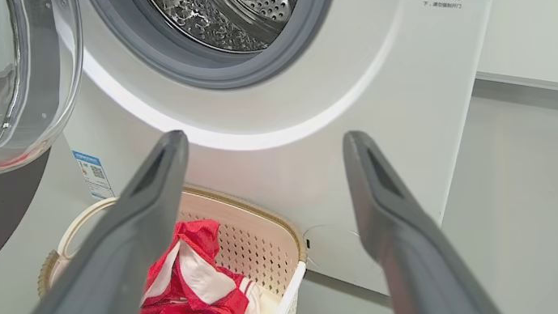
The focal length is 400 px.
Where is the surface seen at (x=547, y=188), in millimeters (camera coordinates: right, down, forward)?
(494, 57, 762)

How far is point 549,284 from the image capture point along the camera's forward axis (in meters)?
0.60

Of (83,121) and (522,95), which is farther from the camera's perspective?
(522,95)

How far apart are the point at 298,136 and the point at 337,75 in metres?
0.08

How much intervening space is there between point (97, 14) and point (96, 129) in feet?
0.60

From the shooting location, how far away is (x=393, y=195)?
91 millimetres

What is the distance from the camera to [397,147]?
41.9 cm

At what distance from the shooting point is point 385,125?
409 mm

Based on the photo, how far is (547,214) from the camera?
71.0cm

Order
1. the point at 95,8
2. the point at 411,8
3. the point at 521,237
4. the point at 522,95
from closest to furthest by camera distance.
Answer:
the point at 411,8, the point at 95,8, the point at 521,237, the point at 522,95

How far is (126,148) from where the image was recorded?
58.3cm

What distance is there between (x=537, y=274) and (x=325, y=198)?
14.47 inches

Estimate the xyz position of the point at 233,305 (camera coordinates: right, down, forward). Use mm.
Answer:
(-59, 192, 518)

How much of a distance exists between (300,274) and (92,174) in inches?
17.06

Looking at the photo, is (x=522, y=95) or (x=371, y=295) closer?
(x=371, y=295)

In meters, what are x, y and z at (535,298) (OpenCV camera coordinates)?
(0.360, 0.199, 0.585)

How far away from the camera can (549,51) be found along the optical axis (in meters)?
0.87

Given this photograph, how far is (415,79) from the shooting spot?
37.1cm

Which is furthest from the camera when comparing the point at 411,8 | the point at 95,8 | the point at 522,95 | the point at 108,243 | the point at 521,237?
the point at 522,95

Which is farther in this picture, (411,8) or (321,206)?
(321,206)

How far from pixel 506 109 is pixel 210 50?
0.79m

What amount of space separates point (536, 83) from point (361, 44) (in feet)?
2.44

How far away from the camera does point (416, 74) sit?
36.7 cm
